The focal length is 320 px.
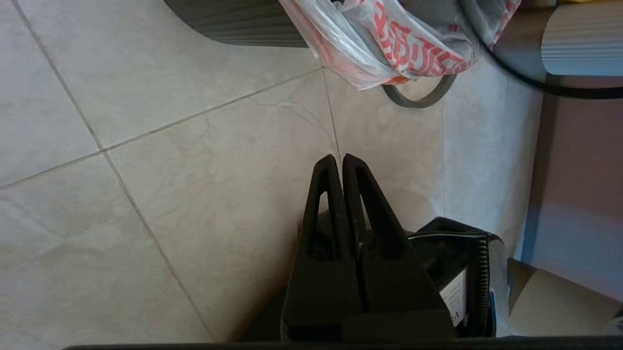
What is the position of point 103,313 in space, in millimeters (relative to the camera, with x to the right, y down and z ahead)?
(-246, 160, 377)

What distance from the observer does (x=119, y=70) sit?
1.059ft

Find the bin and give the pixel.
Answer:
[233,22]

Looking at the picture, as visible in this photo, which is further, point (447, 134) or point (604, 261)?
point (604, 261)

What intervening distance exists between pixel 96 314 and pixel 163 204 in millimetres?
150

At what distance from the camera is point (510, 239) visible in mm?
1160

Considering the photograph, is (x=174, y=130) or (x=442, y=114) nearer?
(x=174, y=130)

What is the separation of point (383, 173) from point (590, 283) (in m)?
1.100

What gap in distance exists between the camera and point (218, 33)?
0.334 m

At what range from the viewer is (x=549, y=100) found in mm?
1012

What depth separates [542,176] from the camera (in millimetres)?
1119

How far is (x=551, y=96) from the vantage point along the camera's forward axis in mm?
1001

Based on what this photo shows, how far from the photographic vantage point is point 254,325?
0.504 metres

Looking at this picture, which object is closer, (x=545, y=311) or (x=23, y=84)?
(x=23, y=84)

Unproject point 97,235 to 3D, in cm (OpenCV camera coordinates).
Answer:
(-23.6, 6.3, 35.2)

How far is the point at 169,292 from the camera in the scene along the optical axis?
1.371 ft

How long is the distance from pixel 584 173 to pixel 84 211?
1.325m

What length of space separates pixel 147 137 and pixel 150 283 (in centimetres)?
18.5
